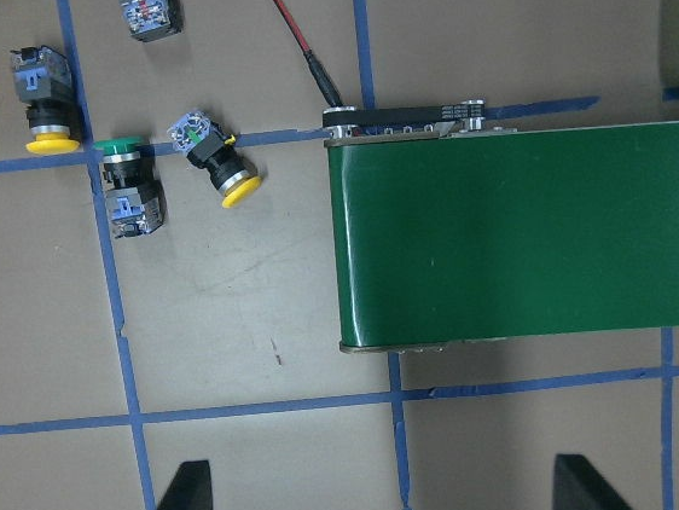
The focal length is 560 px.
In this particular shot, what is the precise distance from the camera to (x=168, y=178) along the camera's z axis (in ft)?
1.58

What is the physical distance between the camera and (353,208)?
408 mm

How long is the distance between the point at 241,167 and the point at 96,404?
260 mm

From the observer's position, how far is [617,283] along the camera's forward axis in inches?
16.34

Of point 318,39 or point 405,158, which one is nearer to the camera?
point 405,158

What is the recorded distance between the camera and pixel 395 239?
0.41m

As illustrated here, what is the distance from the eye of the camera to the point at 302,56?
46.2 cm

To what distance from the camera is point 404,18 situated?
45.5cm

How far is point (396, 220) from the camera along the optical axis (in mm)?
409

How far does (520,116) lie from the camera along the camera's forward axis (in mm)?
465

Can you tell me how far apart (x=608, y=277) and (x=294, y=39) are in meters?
0.31

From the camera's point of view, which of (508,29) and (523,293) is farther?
(508,29)

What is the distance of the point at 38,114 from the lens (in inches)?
17.33

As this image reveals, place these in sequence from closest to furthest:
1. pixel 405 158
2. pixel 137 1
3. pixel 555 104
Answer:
pixel 405 158 → pixel 137 1 → pixel 555 104

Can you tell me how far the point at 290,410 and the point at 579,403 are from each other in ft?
0.85

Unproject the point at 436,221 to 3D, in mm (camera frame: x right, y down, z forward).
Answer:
(71, -24, 409)

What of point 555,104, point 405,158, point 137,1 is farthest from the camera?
point 555,104

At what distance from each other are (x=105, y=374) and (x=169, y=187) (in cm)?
18.1

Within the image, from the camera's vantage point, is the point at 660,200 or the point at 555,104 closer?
the point at 660,200

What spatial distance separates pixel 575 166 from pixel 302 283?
23.6cm

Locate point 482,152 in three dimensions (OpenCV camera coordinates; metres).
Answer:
(0.101, -0.072, 0.400)

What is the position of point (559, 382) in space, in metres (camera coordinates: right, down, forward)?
(0.197, 0.114, 0.500)

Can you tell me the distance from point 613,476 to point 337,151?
1.288 ft
